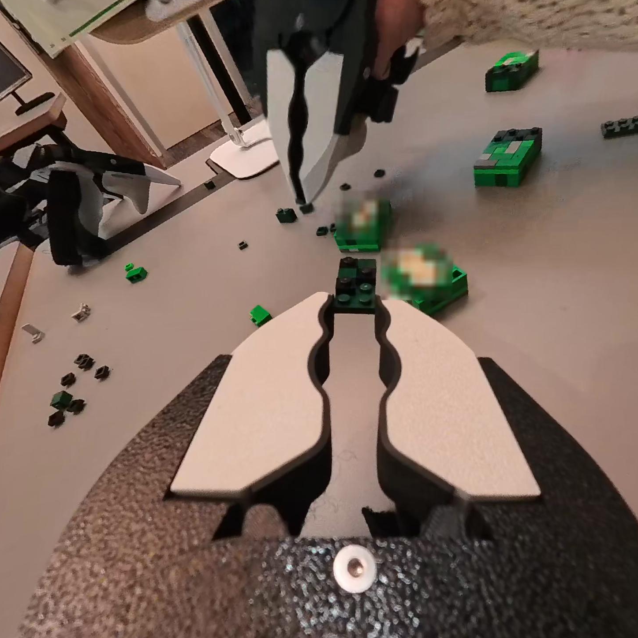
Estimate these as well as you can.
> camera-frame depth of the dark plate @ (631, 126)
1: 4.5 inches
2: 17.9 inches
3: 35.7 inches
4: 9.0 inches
4: 9.0 inches
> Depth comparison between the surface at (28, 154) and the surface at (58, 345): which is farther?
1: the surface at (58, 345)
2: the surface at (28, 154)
2: the surface at (28, 154)
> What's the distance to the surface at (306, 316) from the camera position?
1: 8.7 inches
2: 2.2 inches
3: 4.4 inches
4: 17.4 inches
3: 4.4 inches
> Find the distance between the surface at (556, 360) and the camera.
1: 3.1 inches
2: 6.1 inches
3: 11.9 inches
2: 6.1 inches
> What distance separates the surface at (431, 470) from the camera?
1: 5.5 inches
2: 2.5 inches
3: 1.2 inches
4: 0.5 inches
2: 2.5 inches
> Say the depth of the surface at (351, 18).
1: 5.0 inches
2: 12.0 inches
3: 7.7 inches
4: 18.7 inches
3: 7.7 inches
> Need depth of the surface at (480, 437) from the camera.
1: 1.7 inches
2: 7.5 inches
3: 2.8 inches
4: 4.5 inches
3: 2.8 inches
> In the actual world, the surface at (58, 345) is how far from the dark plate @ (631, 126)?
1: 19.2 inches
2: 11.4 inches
1: 19.2 inches
